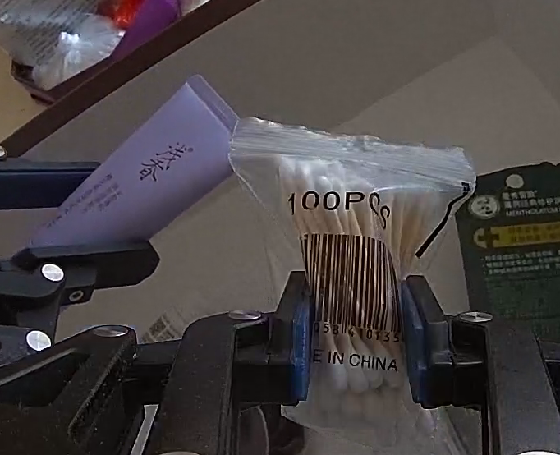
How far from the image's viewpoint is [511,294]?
23.3 cm

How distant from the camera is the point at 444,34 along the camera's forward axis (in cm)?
31.1

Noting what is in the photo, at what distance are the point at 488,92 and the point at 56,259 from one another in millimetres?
236

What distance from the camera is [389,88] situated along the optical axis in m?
0.33

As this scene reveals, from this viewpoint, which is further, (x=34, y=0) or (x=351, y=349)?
(x=34, y=0)

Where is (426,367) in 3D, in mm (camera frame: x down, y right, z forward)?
(23, 23, 98)

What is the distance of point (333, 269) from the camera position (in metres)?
0.14

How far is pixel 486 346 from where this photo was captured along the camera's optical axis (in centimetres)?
9.2

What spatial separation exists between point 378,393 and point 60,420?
80 millimetres

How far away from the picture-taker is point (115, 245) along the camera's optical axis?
0.20 m

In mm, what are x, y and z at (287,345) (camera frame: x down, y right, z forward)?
(20, 1, 102)

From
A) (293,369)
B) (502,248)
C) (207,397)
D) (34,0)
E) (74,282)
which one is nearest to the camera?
(207,397)

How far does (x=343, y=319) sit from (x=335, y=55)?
195 mm

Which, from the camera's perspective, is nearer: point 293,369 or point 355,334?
point 293,369

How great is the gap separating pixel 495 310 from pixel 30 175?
0.18 m

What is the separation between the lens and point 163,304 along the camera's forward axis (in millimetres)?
340

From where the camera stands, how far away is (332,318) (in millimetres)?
135

